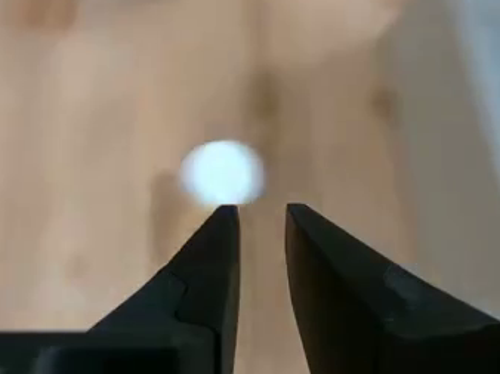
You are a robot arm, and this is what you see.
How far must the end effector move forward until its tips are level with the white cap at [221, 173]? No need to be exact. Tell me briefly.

7 centimeters.

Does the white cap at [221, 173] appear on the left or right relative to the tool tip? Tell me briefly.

Left, judging by the image.

